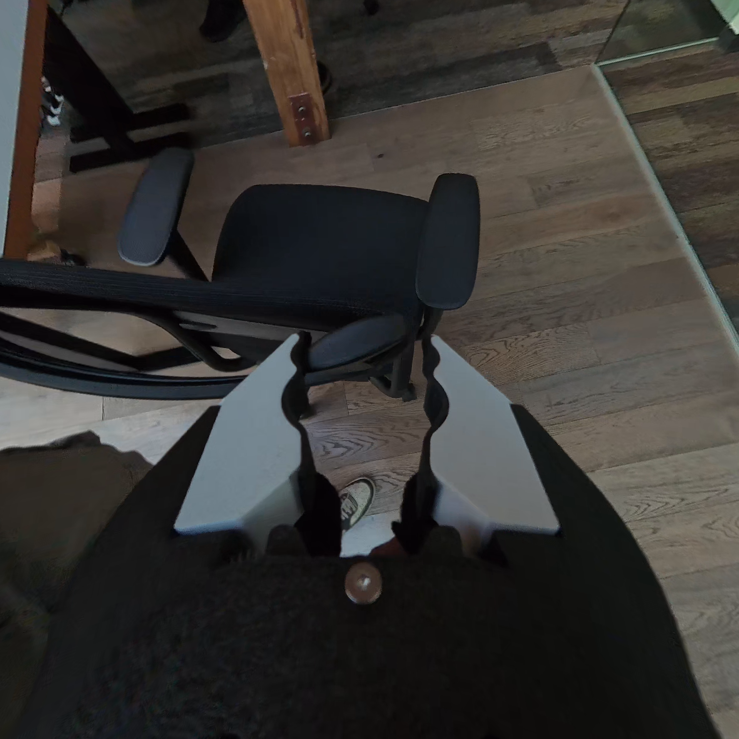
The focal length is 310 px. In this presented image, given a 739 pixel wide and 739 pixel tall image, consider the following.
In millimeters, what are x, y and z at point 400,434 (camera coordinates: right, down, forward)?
(106, 226, 1073)

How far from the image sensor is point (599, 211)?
1232 millimetres

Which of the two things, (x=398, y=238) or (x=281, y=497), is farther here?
(x=398, y=238)

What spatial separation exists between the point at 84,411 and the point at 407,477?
1.217 meters

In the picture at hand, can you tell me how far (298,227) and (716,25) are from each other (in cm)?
217.7

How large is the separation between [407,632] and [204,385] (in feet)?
0.640

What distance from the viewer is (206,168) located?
4.564 ft

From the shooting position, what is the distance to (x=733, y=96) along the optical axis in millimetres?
1323

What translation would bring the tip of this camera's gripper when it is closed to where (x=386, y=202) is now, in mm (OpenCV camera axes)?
(42, -385, 591)

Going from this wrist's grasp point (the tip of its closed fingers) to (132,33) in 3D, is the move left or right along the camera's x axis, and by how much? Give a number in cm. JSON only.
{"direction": "left", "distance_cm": 125.1}

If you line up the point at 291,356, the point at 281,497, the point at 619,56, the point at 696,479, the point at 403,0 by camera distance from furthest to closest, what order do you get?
the point at 403,0, the point at 619,56, the point at 696,479, the point at 291,356, the point at 281,497

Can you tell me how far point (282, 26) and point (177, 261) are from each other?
969 mm

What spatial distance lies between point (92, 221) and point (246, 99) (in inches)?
35.43

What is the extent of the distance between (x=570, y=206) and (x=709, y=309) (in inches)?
24.40

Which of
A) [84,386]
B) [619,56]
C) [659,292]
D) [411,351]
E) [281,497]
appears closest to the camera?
[281,497]

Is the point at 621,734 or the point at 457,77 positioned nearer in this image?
the point at 621,734

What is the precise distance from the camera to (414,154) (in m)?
1.345

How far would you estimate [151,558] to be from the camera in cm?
5.6

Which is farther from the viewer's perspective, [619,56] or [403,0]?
[403,0]

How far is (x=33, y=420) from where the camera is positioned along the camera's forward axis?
1.164m

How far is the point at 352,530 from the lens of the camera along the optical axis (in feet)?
3.320

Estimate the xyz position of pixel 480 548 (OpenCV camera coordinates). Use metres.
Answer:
(0.023, 0.037, 0.065)

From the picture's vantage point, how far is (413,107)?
1.408 metres

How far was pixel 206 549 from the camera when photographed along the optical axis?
0.058m

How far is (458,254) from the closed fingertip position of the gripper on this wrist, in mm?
414

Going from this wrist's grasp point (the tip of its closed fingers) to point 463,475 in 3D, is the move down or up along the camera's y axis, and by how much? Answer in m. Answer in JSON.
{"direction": "down", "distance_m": 0.039}

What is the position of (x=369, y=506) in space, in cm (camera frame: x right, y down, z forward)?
(-0.1, 44.6, 101.1)
